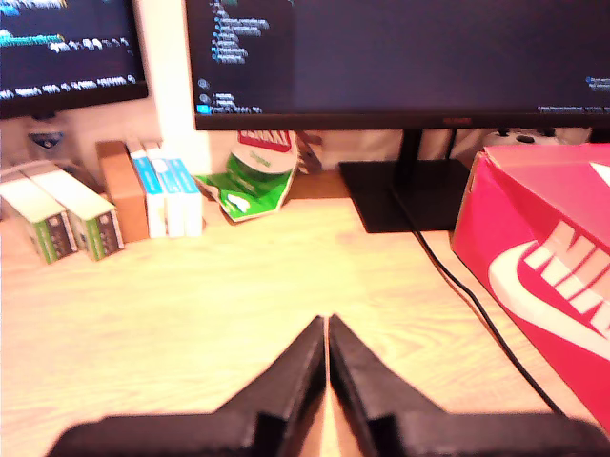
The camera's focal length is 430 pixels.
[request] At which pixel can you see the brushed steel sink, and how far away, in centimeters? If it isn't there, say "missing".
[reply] missing
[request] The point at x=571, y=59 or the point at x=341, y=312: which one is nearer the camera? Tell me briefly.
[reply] The closer one is the point at x=341, y=312.
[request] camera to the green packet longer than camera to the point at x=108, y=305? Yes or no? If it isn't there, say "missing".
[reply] Yes.
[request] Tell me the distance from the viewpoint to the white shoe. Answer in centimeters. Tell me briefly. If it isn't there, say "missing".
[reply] missing
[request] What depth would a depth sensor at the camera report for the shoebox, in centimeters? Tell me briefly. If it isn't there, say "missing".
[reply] 34.4 cm from the camera.
